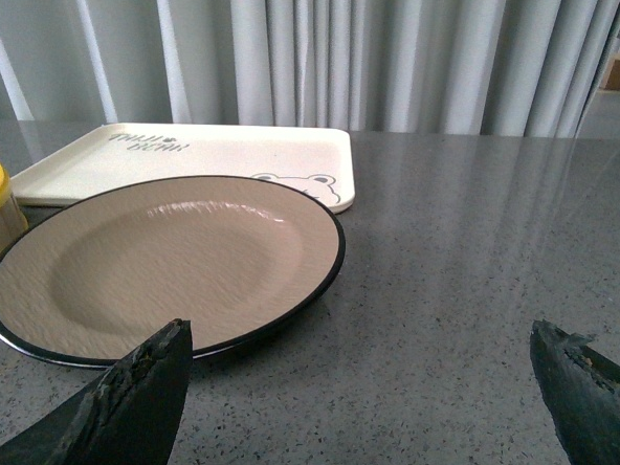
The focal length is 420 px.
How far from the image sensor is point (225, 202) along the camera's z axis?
371 mm

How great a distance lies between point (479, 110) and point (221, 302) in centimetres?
58.5

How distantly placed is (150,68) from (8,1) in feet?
0.697

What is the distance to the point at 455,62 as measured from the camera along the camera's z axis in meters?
0.666

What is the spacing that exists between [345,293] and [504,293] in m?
0.125

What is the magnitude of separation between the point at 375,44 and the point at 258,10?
186mm

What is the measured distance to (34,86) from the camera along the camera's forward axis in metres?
0.710

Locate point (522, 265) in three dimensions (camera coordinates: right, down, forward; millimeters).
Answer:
(184, 29, 355)

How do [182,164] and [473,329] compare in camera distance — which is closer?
[473,329]

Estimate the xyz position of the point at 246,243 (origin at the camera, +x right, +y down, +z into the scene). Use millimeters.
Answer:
(-51, 9, 336)

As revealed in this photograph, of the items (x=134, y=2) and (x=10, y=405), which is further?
(x=134, y=2)

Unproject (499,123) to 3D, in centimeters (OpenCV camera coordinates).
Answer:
(32.3, -18.7, 70.4)

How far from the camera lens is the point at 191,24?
0.638 m

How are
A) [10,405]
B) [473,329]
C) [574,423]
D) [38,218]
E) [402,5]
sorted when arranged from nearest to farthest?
[574,423] < [10,405] < [473,329] < [38,218] < [402,5]

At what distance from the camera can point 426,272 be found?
34.6cm

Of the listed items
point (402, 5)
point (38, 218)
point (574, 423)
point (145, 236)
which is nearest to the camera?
point (574, 423)

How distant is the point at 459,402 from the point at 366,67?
0.558m

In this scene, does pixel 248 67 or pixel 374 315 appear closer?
pixel 374 315

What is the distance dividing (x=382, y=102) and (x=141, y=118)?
0.421 metres

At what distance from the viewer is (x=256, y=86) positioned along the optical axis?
0.676m

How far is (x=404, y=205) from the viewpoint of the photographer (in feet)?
1.506

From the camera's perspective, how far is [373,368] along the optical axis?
25.5cm

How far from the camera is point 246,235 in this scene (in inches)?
13.60
